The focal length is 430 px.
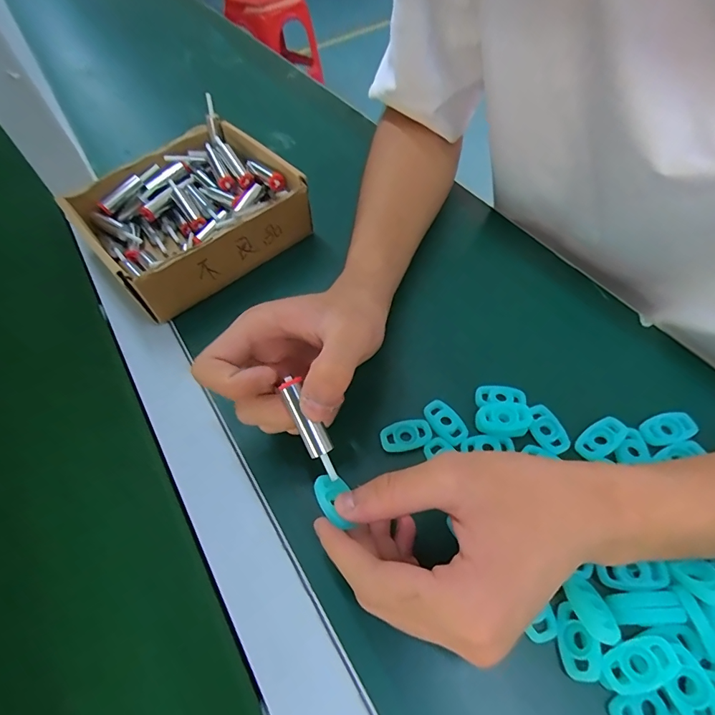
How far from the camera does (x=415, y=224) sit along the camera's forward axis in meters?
0.343

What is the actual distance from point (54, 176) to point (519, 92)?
2.539ft

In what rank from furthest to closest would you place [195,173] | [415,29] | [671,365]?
[195,173]
[671,365]
[415,29]

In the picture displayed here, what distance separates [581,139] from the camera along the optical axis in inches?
10.80

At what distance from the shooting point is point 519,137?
1.005 feet

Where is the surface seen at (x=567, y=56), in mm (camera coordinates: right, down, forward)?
(124, -178, 253)

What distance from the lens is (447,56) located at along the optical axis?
300mm

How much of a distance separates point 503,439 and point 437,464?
8.9 cm

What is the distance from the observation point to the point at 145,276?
298 mm

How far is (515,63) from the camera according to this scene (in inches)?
10.66

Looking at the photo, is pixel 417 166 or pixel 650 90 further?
pixel 417 166

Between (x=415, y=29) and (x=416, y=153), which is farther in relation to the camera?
(x=416, y=153)

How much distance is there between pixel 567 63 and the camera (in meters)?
0.255

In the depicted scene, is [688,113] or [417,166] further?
[417,166]

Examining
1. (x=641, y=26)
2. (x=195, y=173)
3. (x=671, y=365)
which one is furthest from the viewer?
(x=195, y=173)

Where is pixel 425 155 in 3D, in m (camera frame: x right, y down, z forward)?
(0.056, -0.168, 0.353)

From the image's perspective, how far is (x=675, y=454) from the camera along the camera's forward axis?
254 mm

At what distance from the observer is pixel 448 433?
0.273 m

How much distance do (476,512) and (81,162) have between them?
939mm

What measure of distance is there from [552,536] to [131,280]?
0.296 m

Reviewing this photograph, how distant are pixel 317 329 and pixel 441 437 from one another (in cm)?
10.4

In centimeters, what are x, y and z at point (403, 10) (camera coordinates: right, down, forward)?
(3.2, -23.7, 29.1)

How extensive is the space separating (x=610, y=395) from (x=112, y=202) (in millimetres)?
454
